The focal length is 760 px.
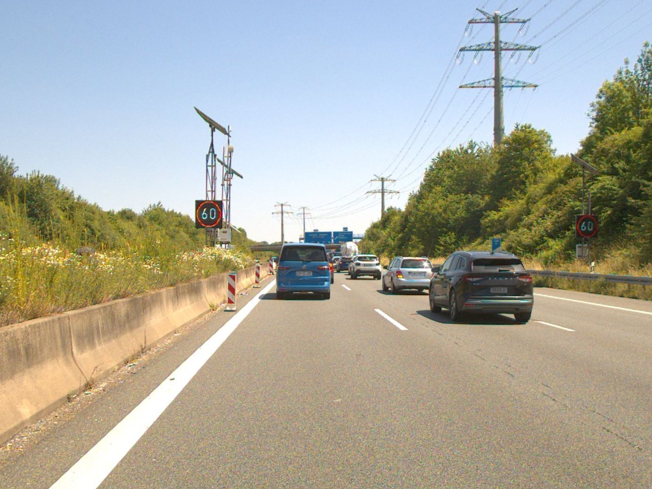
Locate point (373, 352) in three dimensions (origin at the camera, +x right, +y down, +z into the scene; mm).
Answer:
(743, 1597, 11768)

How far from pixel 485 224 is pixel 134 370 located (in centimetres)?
6663

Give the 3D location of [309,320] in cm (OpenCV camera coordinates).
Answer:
(-38, 169, 1774)

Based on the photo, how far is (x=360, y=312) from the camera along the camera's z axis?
66.8ft

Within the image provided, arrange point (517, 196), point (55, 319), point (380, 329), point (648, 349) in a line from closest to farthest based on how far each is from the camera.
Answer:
1. point (55, 319)
2. point (648, 349)
3. point (380, 329)
4. point (517, 196)

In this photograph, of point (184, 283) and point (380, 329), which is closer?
point (380, 329)

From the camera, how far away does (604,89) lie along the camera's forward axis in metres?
57.1

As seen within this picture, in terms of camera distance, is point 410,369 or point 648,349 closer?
point 410,369

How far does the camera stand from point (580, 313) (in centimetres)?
2014

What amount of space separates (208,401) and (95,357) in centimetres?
194

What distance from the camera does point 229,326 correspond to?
16.2 meters

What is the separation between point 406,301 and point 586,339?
11.4 metres

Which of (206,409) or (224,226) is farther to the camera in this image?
(224,226)

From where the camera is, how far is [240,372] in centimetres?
988

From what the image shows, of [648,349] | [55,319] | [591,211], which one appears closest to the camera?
[55,319]

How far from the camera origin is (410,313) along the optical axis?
20.2 m

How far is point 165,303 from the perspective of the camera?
14483mm

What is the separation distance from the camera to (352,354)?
458 inches

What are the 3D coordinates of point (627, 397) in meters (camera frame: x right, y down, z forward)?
(3.31, 1.60, 8.36)

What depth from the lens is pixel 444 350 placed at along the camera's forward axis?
12211mm

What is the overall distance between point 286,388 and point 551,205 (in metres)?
51.1

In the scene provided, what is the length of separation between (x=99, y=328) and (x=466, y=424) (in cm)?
499

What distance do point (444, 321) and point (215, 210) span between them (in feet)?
52.3
